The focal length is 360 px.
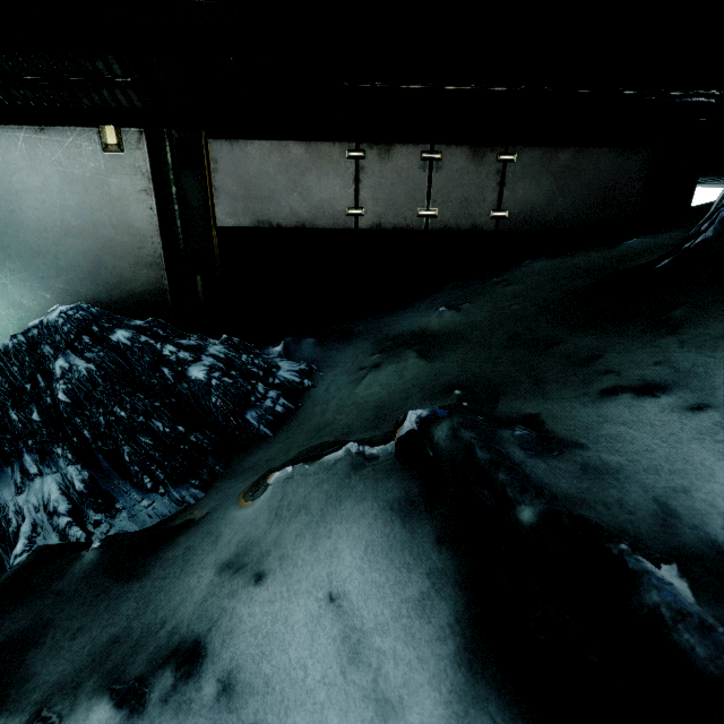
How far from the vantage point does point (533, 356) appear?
1572 millimetres

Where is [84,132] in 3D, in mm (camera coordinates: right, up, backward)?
(-1904, 1571, -2482)

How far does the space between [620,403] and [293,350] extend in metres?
1.91

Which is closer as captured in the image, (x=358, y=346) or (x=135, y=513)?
(x=135, y=513)

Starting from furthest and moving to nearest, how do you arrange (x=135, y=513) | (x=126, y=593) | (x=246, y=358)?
(x=246, y=358) > (x=135, y=513) > (x=126, y=593)

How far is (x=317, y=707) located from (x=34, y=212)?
3478mm

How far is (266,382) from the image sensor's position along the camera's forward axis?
84.8 inches

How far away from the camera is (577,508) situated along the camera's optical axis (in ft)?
2.40

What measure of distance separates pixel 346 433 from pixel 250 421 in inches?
25.2

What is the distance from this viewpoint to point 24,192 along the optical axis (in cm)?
260

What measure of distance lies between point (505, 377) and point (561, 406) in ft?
1.18

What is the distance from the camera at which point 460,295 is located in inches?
107

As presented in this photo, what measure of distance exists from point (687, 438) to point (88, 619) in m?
1.73

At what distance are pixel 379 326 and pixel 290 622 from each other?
2.11m

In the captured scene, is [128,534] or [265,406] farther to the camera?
[265,406]

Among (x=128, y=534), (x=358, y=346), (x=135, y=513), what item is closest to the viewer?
(x=128, y=534)

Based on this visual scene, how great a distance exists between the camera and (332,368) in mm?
2287

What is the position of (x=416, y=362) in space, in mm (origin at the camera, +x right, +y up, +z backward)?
(292, -3, -1925)

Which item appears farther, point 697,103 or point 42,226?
point 42,226

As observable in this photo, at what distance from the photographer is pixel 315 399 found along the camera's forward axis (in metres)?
2.04

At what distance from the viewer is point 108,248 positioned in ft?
8.96

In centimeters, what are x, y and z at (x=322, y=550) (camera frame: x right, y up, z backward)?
(-11, -54, -103)

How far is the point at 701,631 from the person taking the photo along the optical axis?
480 millimetres
